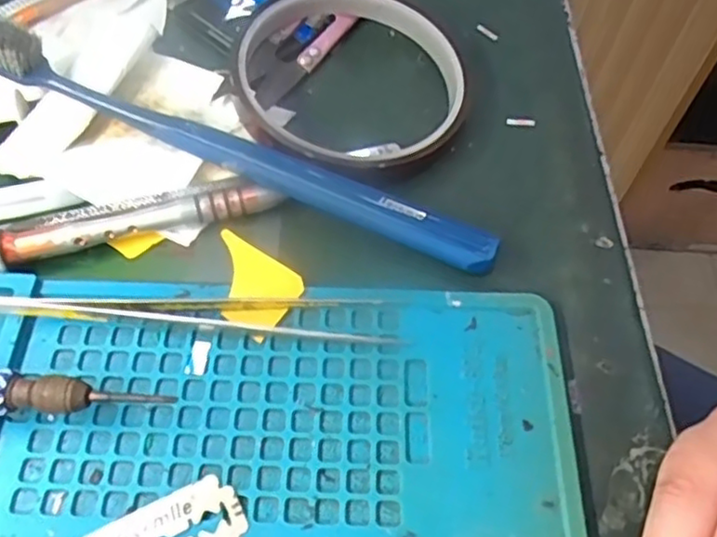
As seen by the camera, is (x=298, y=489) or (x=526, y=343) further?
(x=526, y=343)

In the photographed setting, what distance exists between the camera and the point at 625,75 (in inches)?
51.38

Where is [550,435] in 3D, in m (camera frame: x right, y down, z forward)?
(0.053, 0.046, 0.185)

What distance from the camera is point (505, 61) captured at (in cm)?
26.5

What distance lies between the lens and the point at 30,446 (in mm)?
182

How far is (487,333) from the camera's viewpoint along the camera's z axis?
0.661 feet

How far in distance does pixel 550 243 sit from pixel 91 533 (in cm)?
16.1

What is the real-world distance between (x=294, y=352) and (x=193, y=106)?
10.6 centimetres

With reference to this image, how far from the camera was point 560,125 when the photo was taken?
9.65 inches

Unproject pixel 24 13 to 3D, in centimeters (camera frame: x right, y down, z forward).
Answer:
(-13.5, -10.4, 26.7)

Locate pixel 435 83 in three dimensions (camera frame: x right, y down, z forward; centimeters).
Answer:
(3.0, -7.3, 26.1)

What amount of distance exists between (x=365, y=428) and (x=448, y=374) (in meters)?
0.029

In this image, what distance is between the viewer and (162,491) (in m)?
0.177

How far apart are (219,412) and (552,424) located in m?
0.094

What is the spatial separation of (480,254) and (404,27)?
10.9 centimetres

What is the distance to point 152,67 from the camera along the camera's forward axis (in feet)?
0.833

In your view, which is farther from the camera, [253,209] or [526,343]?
[253,209]

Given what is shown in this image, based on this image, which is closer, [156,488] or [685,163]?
[156,488]

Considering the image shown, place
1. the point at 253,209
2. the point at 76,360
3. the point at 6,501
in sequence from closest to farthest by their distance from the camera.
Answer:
the point at 6,501 → the point at 76,360 → the point at 253,209

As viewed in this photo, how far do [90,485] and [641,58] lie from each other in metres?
1.300

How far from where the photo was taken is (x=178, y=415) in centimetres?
18.8

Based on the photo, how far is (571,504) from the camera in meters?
0.176

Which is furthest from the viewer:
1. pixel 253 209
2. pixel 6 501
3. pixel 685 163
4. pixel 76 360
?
pixel 685 163
